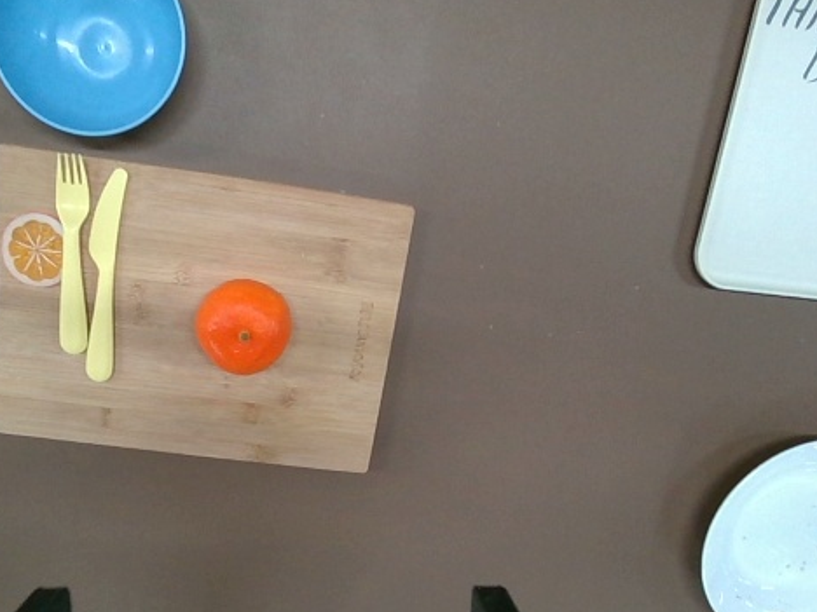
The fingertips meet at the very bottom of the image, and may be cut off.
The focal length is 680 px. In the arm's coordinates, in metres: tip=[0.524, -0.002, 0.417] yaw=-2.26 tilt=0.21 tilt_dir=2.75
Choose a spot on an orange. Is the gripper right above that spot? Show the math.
Orange: pixel (243, 321)
Going straight down, the gripper lands at: (271, 288)
Gap right in the picture ≈ -0.021 m
Gap up in the picture ≈ -0.019 m
Picture right, in the arm's axes = (cos(yaw), sin(yaw)) = (cos(-2.26), sin(-2.26)) = (-0.636, -0.772)
Picture up, in the arm's axes = (-sin(yaw), cos(yaw)) = (0.772, -0.636)
Move = gap right × picture right + gap up × picture up = -0.021 × (-0.636, -0.772) + (-0.019) × (0.772, -0.636) = (-0.001, 0.028) m
Goal = tip + move = (0.524, -0.002) + (-0.001, 0.028) = (0.523, 0.026) m
Distance to move = √((-0.001)² + 0.028²) = 0.028 m
Lined up (within 0.02 m)? 0.028 ≥ 0.02, so no
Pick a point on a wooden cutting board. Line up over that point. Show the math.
Wooden cutting board: pixel (196, 229)
Going straight down, the gripper lands at: (271, 288)
Gap right in the picture ≈ -0.057 m
Gap up in the picture ≈ 0.045 m
Picture right, in the arm's axes = (cos(yaw), sin(yaw)) = (cos(-2.26), sin(-2.26)) = (-0.636, -0.772)
Picture up, in the arm's axes = (-sin(yaw), cos(yaw)) = (0.772, -0.636)
Move = gap right × picture right + gap up × picture up = -0.057 × (-0.636, -0.772) + 0.045 × (0.772, -0.636) = (0.071, 0.015) m
Goal = tip + move = (0.524, -0.002) + (0.071, 0.015) = (0.595, 0.013) m
Distance to move = √(0.071² + 0.015²) = 0.073 m
Lined up to begin with (within 0.02 m)? 0.073 ≥ 0.02, so no
